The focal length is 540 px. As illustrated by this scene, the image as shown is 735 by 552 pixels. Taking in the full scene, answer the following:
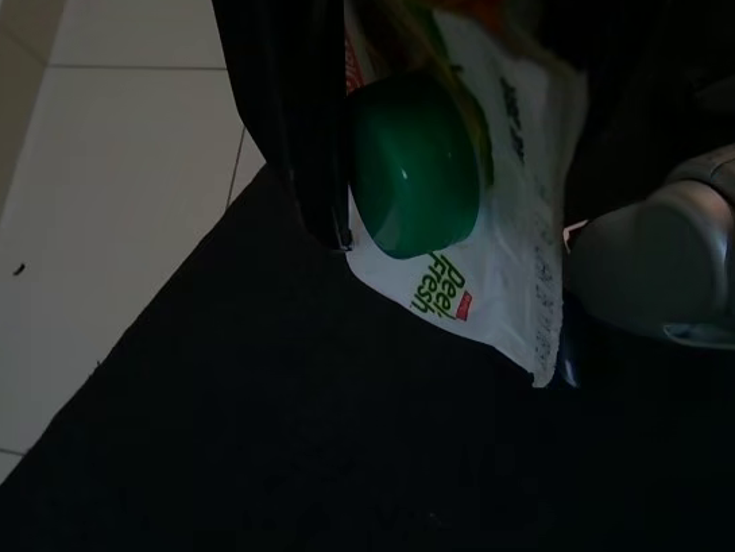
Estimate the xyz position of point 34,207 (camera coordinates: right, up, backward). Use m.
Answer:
(-0.525, 0.108, -0.849)

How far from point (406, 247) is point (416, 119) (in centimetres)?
1.9

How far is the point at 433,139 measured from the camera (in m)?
0.075

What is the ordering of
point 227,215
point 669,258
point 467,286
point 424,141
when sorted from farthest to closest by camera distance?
point 227,215
point 669,258
point 467,286
point 424,141

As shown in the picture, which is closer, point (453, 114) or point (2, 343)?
point (453, 114)

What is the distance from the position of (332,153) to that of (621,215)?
0.290m

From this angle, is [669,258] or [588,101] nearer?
[588,101]

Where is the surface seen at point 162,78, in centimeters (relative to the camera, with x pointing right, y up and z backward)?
(-32.6, 31.3, -86.8)

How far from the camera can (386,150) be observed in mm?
76

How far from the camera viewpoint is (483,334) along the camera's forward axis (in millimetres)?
116

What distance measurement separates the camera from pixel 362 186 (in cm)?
8.5

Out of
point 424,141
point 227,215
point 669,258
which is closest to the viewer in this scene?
point 424,141

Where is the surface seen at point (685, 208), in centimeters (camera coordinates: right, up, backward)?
(14.0, 3.0, -23.7)

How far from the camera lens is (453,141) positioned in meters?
0.076

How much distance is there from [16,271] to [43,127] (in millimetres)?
245

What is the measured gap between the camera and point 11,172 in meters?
0.903

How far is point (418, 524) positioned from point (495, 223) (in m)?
0.556

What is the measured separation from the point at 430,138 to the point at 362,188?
15 mm

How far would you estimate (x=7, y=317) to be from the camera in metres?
0.810

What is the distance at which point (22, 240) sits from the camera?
836mm

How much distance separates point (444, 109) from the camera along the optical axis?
0.248ft

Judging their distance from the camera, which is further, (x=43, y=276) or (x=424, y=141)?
(x=43, y=276)
